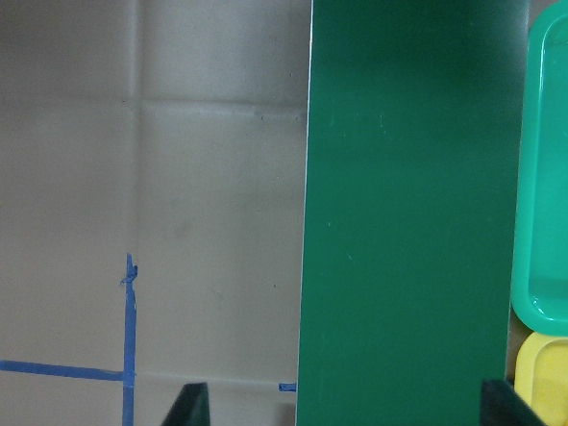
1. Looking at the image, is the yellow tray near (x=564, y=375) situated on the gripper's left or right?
My answer: right.
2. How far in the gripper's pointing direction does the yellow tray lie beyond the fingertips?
8.5 inches ahead.
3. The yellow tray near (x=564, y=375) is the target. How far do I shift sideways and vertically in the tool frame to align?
The gripper should go 8.2 inches right and 3.4 inches down.
